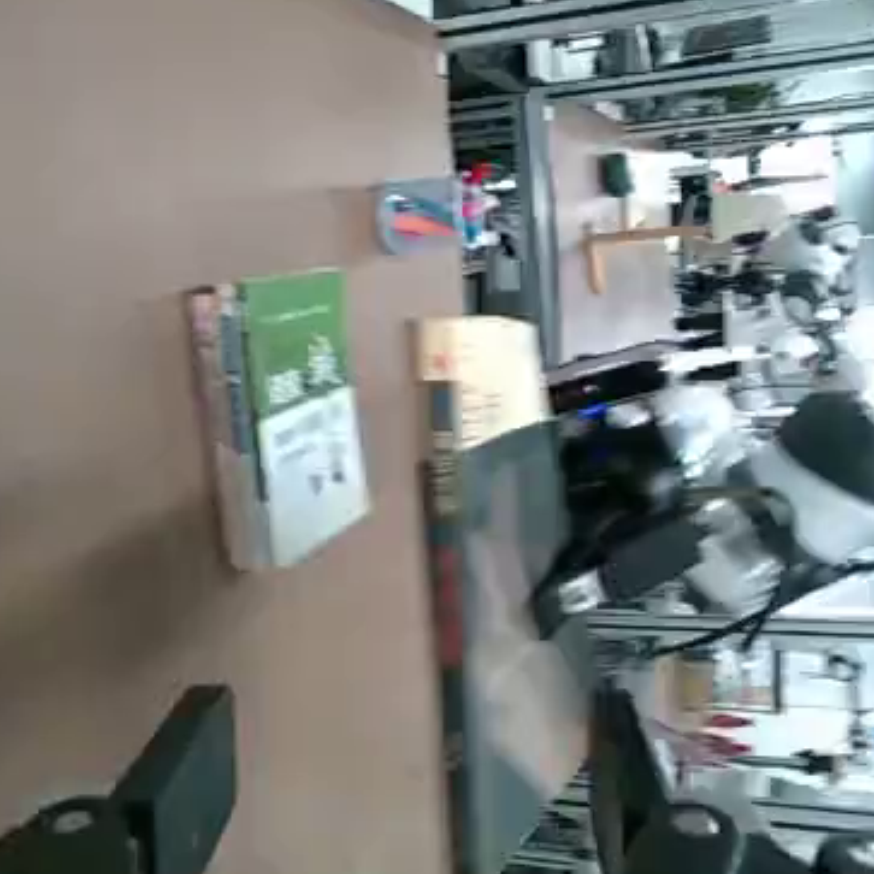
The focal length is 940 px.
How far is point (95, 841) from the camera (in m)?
0.102
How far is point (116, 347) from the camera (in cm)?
64.7
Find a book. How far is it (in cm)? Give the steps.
Pixel: (273, 350)
Edges: (263, 277), (297, 559)
Size in pixels = √((297 − 263)² + (559 − 277)²) = 284 px
True size ≈ 23.9 cm
Distance from the camera = focal length × true size / size in pixels = 940 × 23.9 / 284 = 79.1 cm
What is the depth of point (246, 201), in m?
0.813
